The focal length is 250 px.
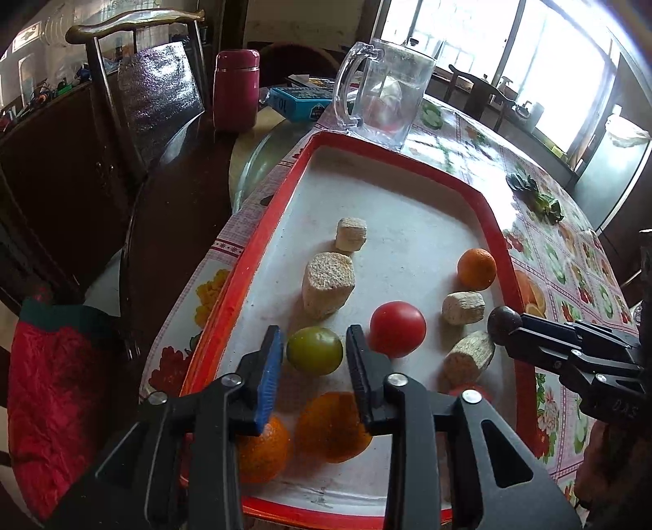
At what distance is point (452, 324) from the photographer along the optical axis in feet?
0.498

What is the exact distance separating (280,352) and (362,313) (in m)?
0.063

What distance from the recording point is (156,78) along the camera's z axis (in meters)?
0.332

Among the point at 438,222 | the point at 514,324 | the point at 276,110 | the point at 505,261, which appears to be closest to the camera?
the point at 514,324

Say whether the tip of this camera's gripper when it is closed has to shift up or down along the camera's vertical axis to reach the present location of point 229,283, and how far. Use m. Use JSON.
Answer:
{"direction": "up", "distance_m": 0.027}

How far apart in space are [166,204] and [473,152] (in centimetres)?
50.6

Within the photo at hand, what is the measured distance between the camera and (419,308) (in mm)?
164

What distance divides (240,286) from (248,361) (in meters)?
0.046

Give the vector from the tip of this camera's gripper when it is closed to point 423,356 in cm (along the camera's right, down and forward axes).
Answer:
(7.0, 2.2, 1.2)

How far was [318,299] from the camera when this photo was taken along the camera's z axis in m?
0.130

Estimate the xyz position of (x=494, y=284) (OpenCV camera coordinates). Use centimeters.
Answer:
(16.8, 1.6, 18.8)

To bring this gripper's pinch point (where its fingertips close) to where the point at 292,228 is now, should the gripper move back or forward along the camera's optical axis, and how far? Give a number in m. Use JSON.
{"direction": "forward", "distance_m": 0.053}

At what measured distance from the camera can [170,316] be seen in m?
0.137

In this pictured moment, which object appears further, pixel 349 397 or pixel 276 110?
pixel 276 110

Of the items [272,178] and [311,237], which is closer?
[311,237]

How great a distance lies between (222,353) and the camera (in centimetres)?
11.4

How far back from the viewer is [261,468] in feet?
0.240

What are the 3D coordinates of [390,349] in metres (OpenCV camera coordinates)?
(0.041, 0.044, 0.125)

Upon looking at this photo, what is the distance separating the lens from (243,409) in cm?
6.9

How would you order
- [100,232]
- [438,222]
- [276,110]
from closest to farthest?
[438,222]
[276,110]
[100,232]

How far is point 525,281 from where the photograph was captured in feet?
0.692

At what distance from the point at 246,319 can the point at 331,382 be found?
0.193ft

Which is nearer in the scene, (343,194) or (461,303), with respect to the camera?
(461,303)

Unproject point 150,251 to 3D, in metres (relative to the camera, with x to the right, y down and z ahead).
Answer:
(-0.144, -0.014, 0.189)

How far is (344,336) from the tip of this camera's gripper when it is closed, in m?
0.022

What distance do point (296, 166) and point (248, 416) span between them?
0.179 m

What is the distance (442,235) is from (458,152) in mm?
261
